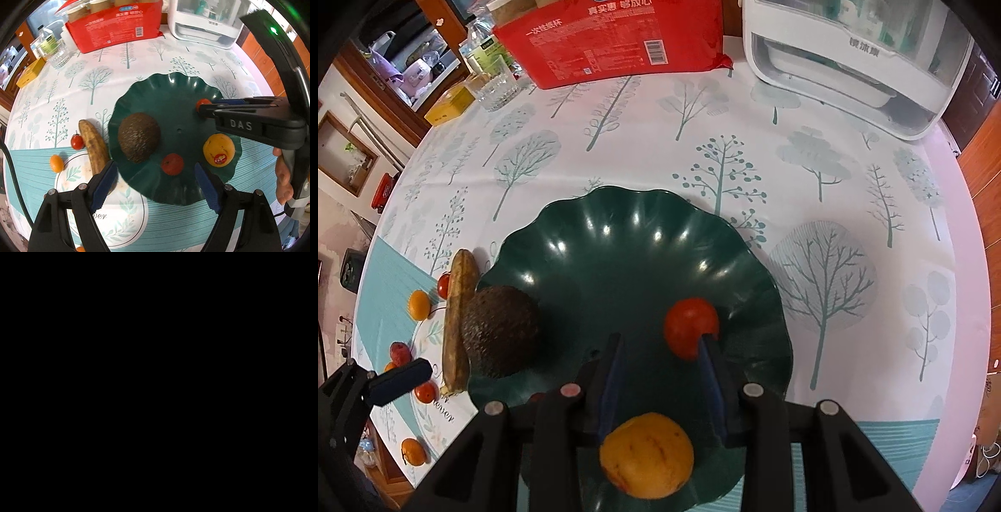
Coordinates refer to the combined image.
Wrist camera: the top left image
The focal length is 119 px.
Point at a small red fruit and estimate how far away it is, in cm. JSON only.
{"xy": [172, 164], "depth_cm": 16.1}
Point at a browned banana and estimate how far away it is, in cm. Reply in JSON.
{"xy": [93, 147], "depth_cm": 16.8}
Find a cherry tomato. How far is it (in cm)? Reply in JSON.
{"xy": [76, 142], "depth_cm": 18.1}
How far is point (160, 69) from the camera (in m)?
0.261
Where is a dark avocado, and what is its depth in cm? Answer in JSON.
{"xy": [139, 137], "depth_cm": 15.2}
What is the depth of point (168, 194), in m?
0.160
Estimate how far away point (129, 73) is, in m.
0.256
